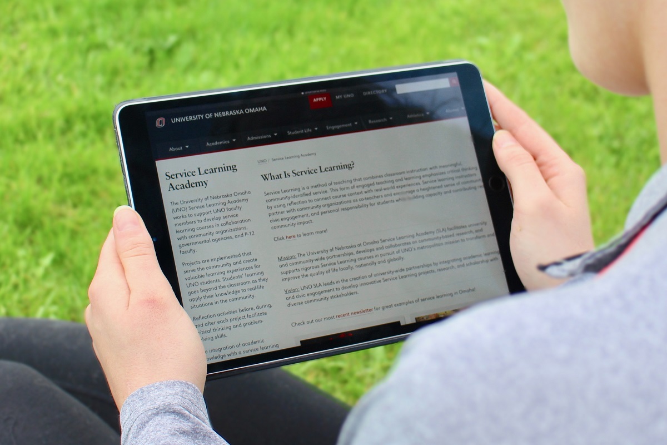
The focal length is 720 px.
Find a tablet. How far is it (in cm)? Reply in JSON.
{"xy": [320, 208], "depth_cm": 48.2}
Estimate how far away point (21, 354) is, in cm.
54.4
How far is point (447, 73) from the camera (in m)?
0.503
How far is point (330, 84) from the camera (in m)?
0.490
